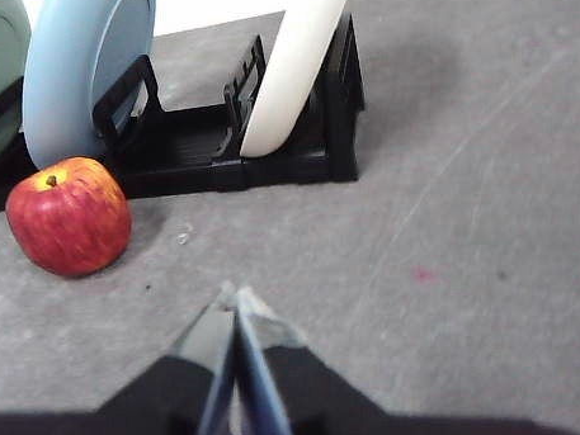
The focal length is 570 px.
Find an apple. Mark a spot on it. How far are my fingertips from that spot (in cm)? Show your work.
Where the fingertips would meet: pixel (236, 302), depth ≈ 13.4 cm
Apple: pixel (67, 212), depth ≈ 33.9 cm
Ahead = object depth − fingertip depth = 33.9 − 13.4 = 20.5 cm
Right of the fingertips ≈ -10.0 cm
Down from the fingertips ≈ -1.4 cm
Straight-line distance = √(ahead² + right² + down²) = √(20.5² + (-10.0)² + (-1.4)²) = 22.9 cm
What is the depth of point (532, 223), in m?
0.31
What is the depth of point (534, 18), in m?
0.53
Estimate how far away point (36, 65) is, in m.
0.35
